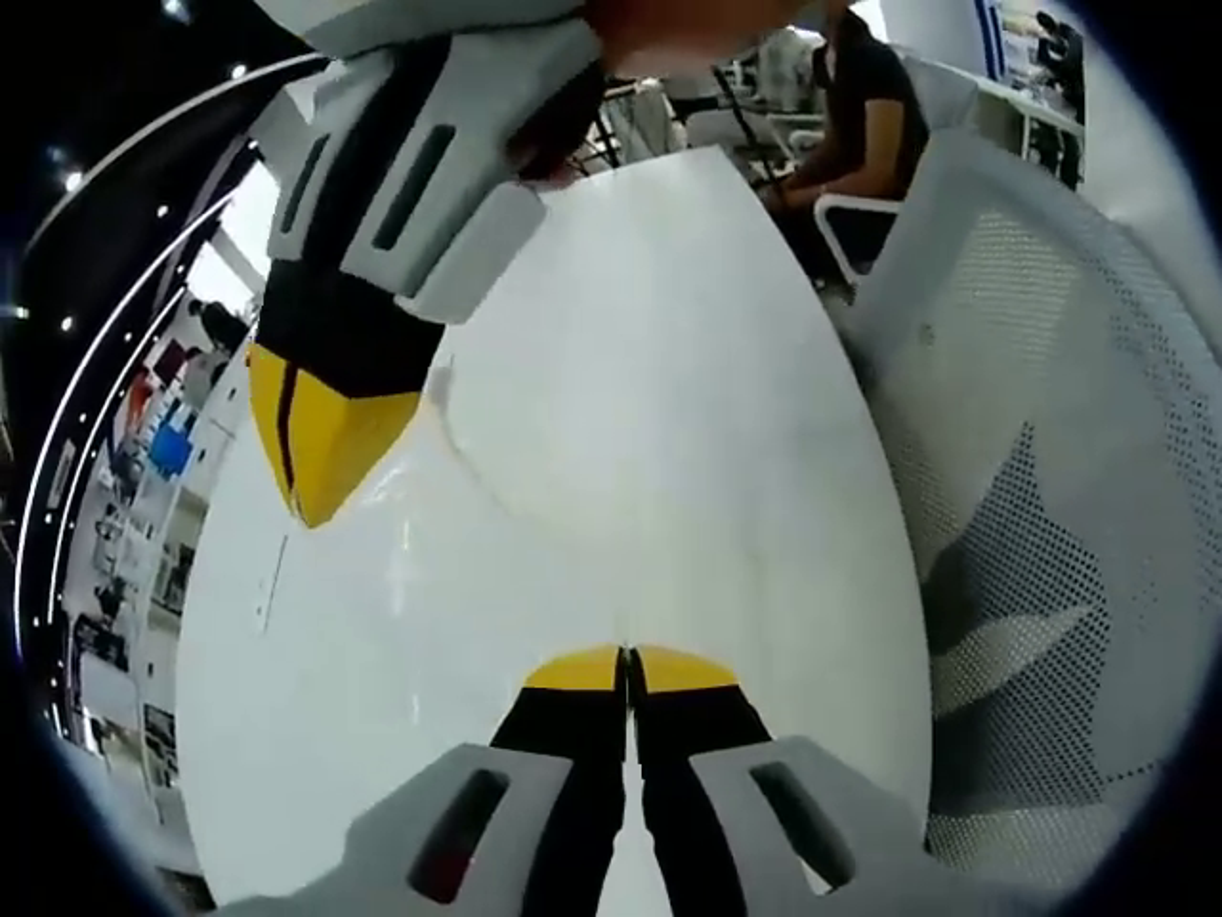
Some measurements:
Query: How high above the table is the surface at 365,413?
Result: 16.5 cm
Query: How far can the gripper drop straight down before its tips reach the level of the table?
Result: 7.5 cm
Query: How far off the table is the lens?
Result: 19.9 cm
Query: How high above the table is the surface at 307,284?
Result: 19.0 cm
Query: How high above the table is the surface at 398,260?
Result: 18.3 cm
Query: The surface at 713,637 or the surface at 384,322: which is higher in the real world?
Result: The surface at 384,322
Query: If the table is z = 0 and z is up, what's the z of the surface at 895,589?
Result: 0.0 cm
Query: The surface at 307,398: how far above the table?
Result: 17.3 cm
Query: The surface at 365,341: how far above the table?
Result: 17.5 cm
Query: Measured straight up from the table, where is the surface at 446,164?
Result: 19.3 cm
